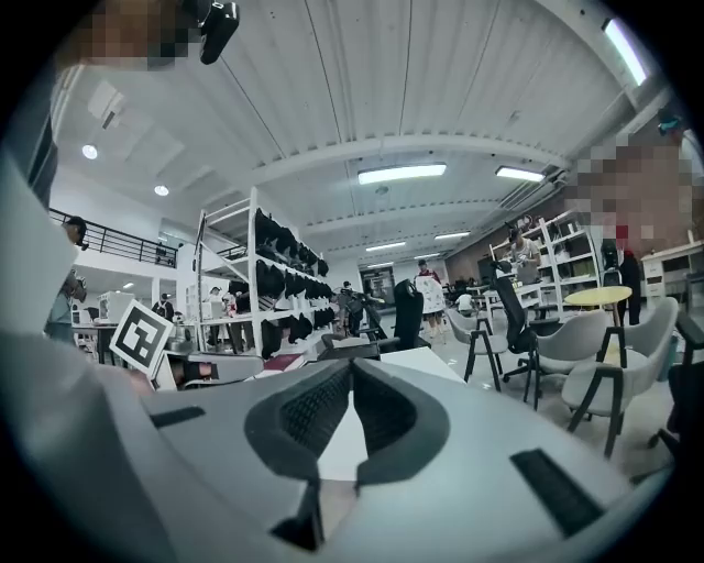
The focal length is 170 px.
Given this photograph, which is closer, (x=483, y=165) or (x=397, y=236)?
(x=483, y=165)

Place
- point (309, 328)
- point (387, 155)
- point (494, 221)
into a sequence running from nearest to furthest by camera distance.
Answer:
point (309, 328) < point (387, 155) < point (494, 221)

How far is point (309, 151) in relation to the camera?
173.4cm

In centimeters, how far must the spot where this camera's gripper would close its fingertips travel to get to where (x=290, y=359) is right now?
75.0

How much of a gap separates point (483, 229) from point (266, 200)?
17.742ft

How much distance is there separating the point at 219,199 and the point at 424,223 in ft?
14.852

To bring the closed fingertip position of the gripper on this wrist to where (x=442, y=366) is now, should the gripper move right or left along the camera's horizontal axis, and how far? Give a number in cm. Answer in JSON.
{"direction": "right", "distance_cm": 32.9}

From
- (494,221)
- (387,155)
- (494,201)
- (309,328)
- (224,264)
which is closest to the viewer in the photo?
(224,264)

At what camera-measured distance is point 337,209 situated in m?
3.201

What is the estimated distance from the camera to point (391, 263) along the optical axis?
4.757 meters

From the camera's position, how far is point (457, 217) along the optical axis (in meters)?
3.849

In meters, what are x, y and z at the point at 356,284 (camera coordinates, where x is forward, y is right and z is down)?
(4.595, 0.160, 0.152)

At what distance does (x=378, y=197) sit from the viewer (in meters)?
2.973

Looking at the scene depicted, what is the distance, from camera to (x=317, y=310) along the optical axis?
6.896 ft

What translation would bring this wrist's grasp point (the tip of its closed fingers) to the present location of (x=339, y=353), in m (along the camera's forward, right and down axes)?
(0.546, -0.042, 0.258)

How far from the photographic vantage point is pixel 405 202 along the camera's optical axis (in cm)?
325.3

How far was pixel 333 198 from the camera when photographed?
2823 mm

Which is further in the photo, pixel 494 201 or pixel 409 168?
pixel 494 201

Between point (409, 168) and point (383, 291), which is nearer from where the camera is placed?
point (409, 168)

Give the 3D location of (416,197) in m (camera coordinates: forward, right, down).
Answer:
(3.068, 1.333, -1.669)

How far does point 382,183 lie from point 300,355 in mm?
2778

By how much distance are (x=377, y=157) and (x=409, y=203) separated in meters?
1.594

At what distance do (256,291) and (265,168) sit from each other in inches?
69.36

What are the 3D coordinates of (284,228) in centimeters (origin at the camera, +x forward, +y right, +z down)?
(143.1, -61.5, -46.7)

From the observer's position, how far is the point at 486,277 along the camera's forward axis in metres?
3.761

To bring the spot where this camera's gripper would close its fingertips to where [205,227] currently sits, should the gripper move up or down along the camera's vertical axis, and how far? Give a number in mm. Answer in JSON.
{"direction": "up", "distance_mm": 509}

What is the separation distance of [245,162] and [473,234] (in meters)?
5.515
